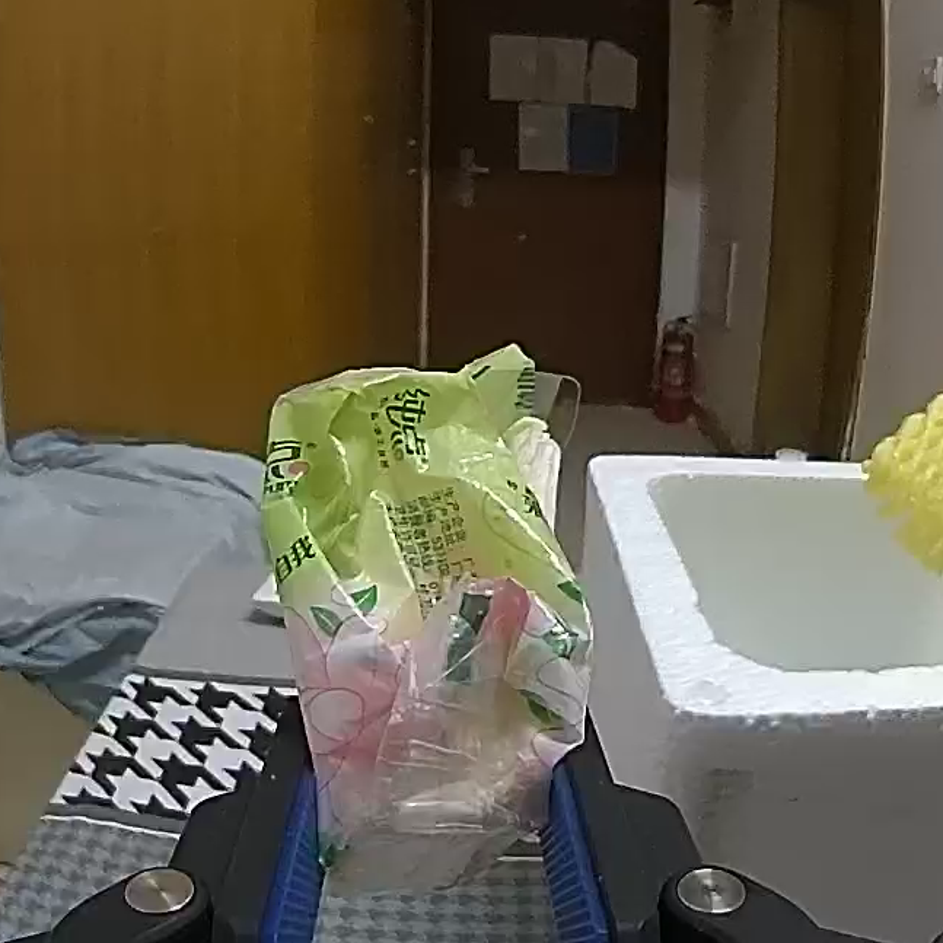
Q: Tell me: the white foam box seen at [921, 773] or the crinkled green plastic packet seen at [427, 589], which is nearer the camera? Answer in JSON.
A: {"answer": "crinkled green plastic packet"}
